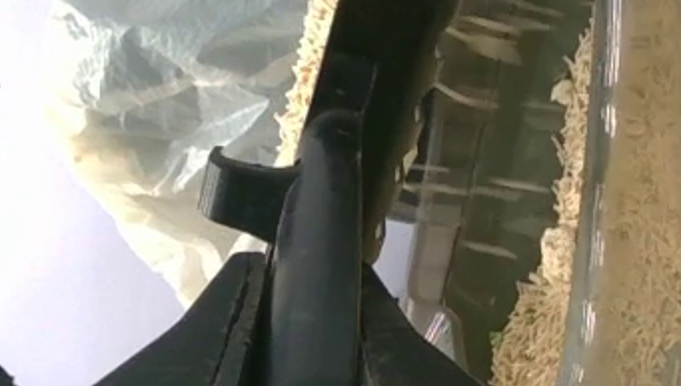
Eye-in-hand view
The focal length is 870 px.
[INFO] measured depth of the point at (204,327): 10.6 centimeters
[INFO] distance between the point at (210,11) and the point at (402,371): 27.7 centimeters
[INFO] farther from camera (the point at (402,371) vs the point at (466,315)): the point at (466,315)
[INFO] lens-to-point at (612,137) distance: 15.3 centimeters
